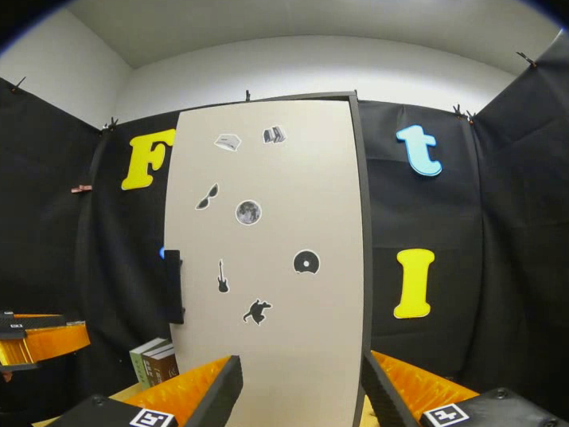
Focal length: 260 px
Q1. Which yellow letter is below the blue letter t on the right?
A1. The letter I

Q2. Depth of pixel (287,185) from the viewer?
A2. Close to 43.2 cm.

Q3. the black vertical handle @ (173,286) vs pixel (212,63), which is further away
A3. Pixel (212,63) sits farther back.

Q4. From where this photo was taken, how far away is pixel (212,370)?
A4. That's 11.4 cm.

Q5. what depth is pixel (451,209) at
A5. 87.1 cm, roughly.

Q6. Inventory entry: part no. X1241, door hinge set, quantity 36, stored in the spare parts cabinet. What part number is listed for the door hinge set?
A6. X1241

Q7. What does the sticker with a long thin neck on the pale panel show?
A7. A guitar

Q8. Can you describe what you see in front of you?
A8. A pale door-like panel with a black handle and small picture stickers stands among black curtains with colorful letters on them, with orange and black gripper fingers at the bottom and left edges.

